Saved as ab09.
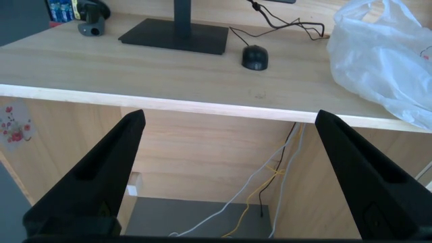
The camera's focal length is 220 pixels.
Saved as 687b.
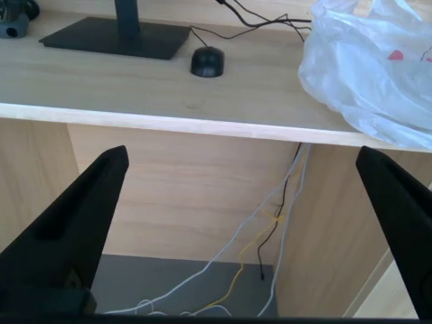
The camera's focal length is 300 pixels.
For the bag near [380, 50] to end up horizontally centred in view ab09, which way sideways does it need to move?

left

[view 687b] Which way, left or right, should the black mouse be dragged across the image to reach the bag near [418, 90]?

right

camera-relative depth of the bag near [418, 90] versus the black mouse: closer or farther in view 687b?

closer

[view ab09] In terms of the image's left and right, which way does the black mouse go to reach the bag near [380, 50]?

right

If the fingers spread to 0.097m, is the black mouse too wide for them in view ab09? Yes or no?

No.

